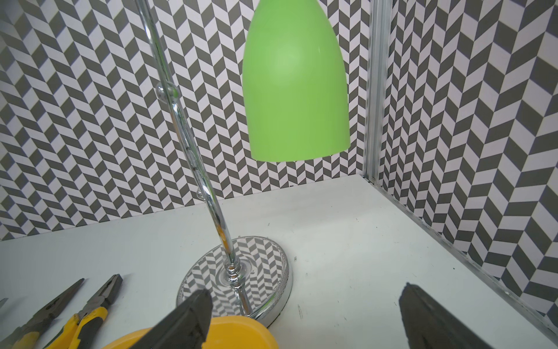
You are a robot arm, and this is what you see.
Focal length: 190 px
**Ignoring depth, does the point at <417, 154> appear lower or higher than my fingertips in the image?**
higher

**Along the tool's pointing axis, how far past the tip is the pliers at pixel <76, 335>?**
6.0 cm

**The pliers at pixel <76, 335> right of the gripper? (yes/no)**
no

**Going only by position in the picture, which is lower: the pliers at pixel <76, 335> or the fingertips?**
the pliers at pixel <76, 335>

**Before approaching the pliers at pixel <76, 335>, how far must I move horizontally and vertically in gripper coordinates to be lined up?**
24.4 cm left; 15.2 cm down

